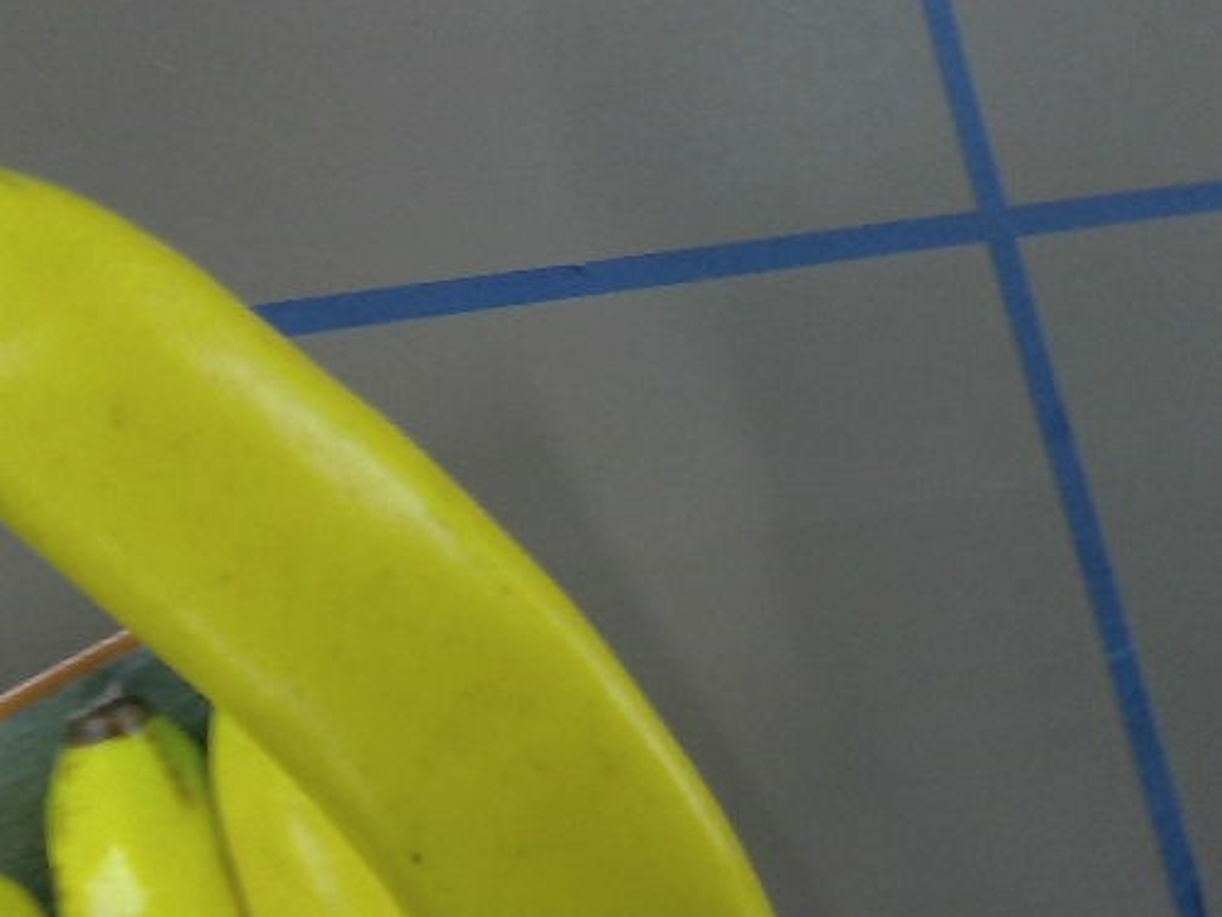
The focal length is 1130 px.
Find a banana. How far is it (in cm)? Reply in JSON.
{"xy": [257, 525], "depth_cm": 11.8}
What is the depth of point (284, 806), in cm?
21.9
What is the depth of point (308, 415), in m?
0.122
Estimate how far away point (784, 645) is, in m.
0.324
